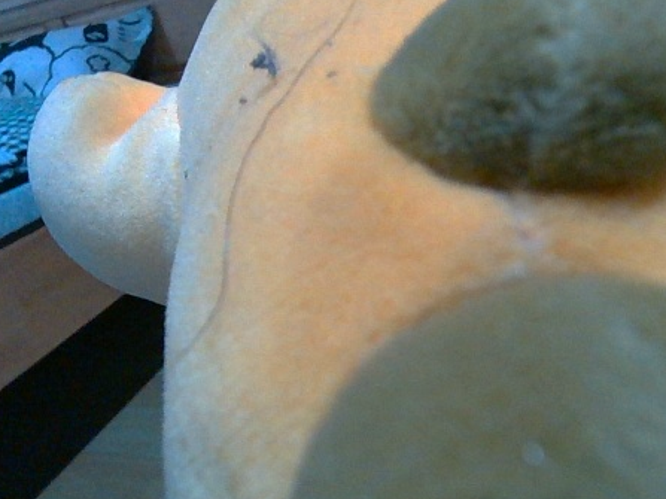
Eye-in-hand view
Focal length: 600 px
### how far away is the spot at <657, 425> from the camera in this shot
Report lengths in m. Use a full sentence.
Looking through the camera, the spot at <657, 425> is about 0.053 metres away.

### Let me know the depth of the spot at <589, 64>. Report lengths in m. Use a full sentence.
The distance between the lens and the spot at <589, 64> is 0.064 metres.

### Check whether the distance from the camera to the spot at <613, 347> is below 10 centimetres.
yes

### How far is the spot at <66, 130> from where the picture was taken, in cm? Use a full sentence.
The estimated depth of the spot at <66, 130> from the camera is 12.9 centimetres.

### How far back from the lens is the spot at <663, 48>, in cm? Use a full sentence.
From the viewpoint of this photo, the spot at <663, 48> is 7.0 centimetres away.

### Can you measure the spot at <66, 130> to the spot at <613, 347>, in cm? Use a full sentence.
In the real scene, the spot at <66, 130> and the spot at <613, 347> are separated by 11.5 centimetres, point to point.

